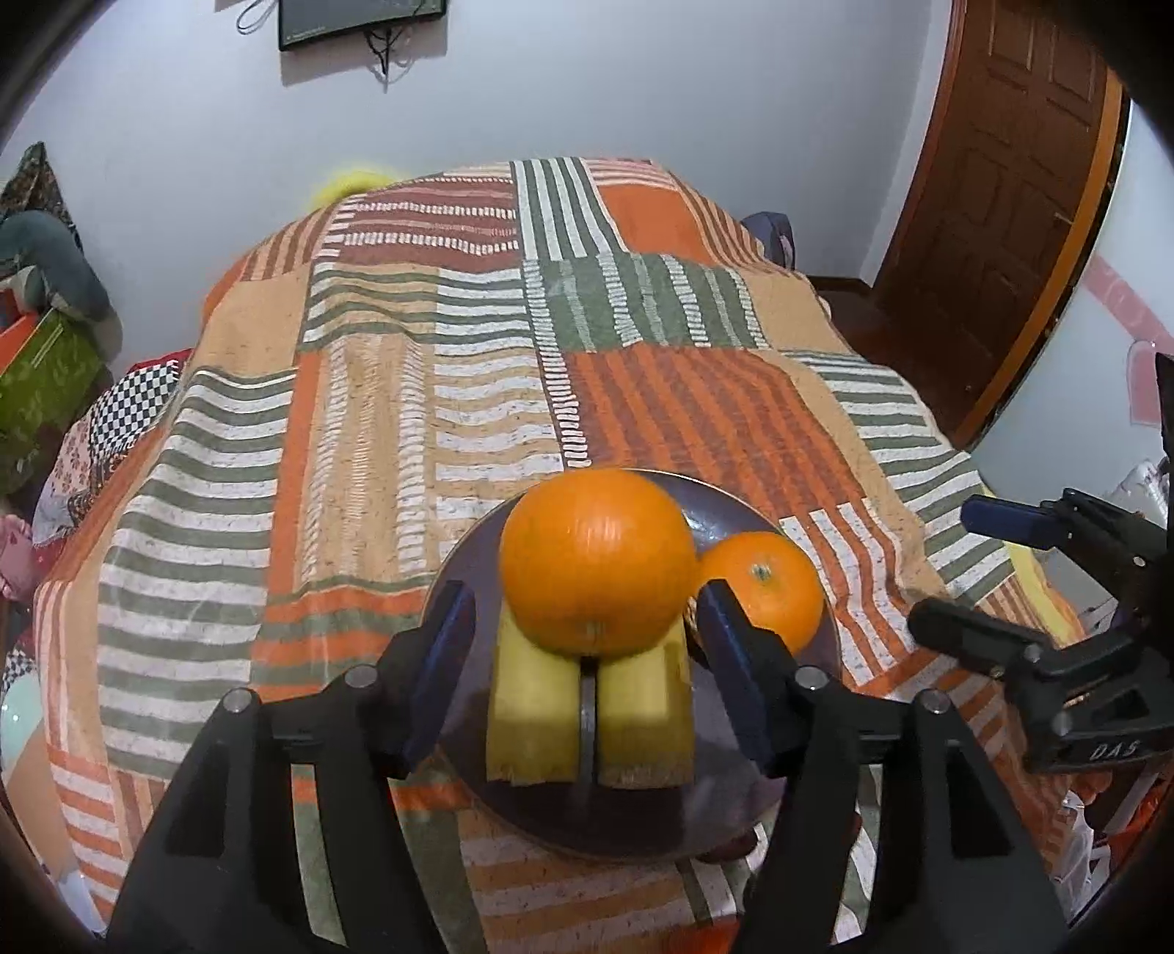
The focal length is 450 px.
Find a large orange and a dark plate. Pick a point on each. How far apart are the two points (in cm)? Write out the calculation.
Large orange: at (599, 562), depth ≈ 12.9 cm
Dark plate: at (660, 814), depth ≈ 14.1 cm
Gap across the image ≈ 11.3 cm
Depth gap = 14.1 − 12.9 = 1.2 cm
Total distance = √(gap across the image² + depth gap²) = √(11.3² + 1.2²) = 11.4 cm
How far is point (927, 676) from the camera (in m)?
0.180
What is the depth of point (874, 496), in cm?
25.9
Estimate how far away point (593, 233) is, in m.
0.426
